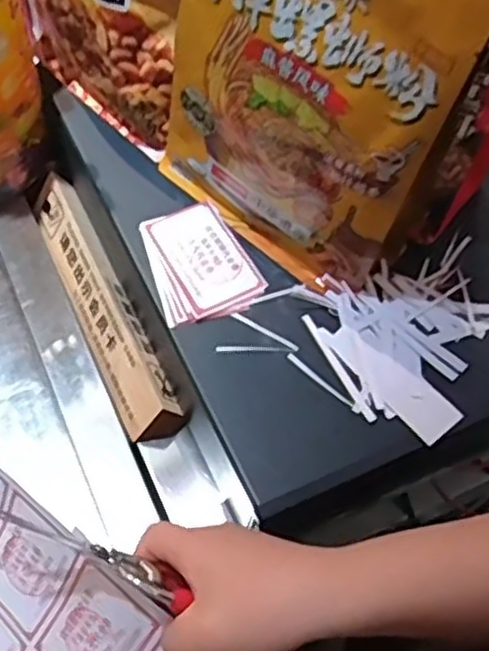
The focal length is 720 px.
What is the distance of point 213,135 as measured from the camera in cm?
52.8

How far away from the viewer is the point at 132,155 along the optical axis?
1.972ft

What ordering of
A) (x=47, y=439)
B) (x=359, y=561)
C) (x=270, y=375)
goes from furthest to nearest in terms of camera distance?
(x=47, y=439)
(x=270, y=375)
(x=359, y=561)

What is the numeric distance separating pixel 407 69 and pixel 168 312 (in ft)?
0.757

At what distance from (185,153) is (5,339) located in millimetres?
226

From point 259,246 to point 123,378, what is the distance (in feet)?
0.505

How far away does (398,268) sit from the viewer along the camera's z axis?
551 millimetres

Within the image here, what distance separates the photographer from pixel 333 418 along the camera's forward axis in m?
0.498

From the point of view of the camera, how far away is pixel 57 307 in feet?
2.001

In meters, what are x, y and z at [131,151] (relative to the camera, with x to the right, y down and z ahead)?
(-0.095, -0.146, 0.603)

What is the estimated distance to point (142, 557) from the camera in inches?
15.89

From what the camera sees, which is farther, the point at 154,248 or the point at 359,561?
the point at 154,248

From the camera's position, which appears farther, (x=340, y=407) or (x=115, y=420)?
(x=115, y=420)

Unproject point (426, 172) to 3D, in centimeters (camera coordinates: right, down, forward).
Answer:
(12.7, -10.7, 52.1)

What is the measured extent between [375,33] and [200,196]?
21.1cm

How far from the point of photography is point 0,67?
0.549m

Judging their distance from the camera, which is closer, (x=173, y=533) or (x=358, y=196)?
(x=173, y=533)

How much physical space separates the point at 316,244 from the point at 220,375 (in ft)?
0.378

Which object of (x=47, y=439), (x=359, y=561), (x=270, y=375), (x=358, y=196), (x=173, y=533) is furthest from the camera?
(x=47, y=439)

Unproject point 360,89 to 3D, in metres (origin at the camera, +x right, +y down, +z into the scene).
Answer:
(0.066, -0.136, 0.424)

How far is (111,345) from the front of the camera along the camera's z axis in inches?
23.46

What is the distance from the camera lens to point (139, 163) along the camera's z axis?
0.597 m

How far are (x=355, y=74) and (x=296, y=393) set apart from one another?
211mm
